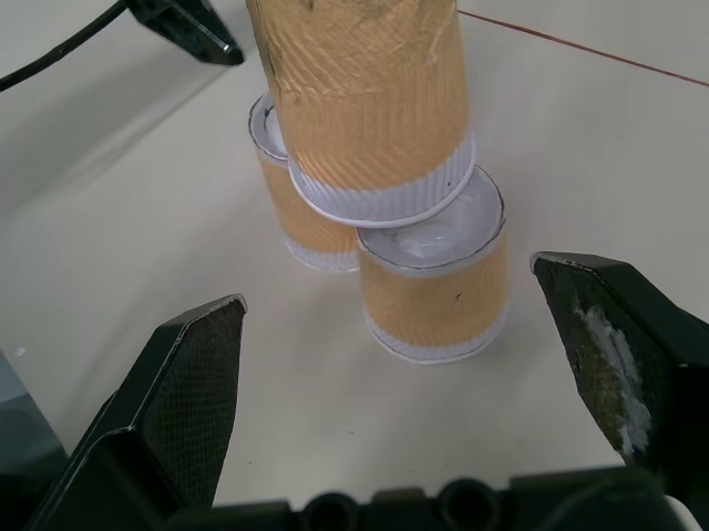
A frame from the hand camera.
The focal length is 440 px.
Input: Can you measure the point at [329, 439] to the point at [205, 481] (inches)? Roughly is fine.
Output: 6 inches
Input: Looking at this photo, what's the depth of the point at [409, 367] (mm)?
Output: 213 millimeters
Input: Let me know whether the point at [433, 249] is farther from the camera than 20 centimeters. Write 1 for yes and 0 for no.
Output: 0
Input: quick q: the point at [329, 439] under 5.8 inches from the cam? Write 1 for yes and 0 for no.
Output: 0
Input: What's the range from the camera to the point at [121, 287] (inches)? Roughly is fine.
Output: 10 inches
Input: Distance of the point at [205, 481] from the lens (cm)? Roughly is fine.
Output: 7 centimeters
